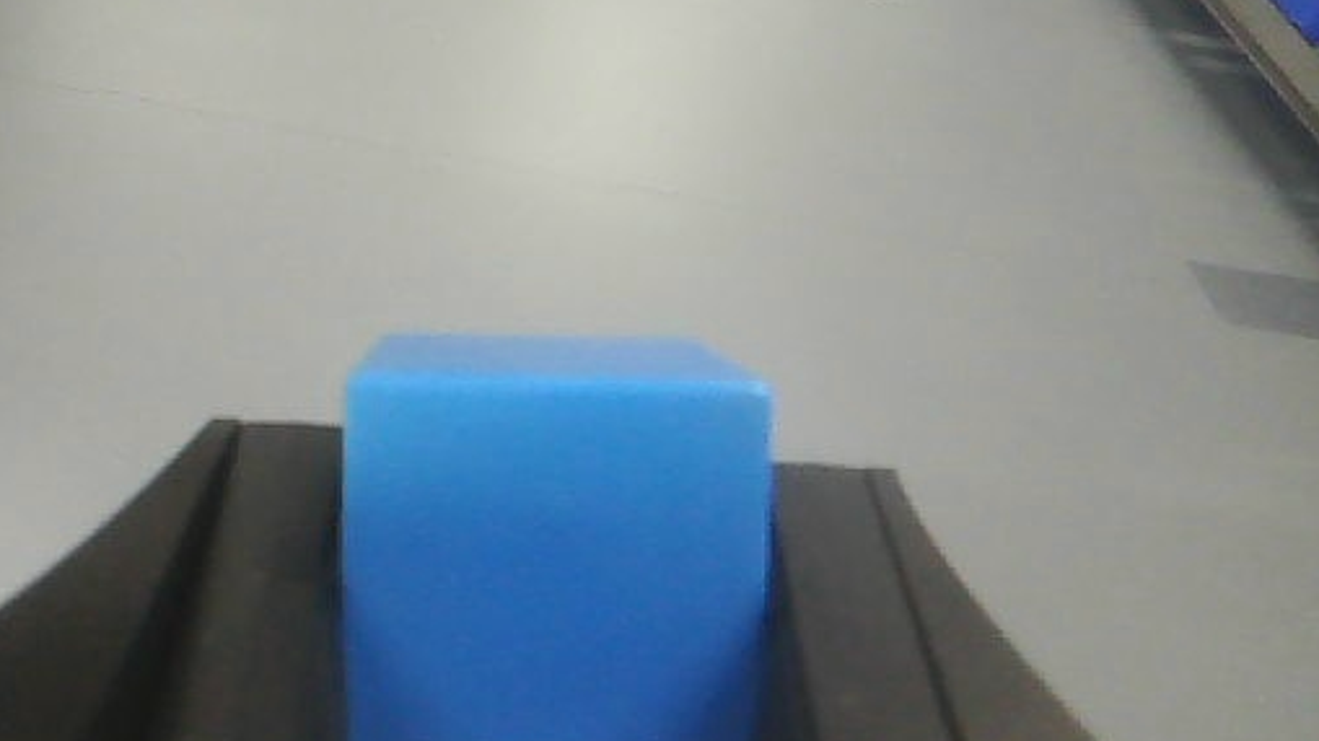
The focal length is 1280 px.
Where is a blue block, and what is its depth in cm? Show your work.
Position in the image: (558, 532)
Edge pixels: (345, 571), (768, 571)
Size in pixels = 768 - 345 = 423 px
Physical size ≈ 3.8 cm
Distance from the camera = focal length · physical size / size in pixels = 1280 · 3.8 / 423 = 11.5 cm
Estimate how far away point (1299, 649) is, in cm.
133.9
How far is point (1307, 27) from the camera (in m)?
1.953
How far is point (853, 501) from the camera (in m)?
0.119
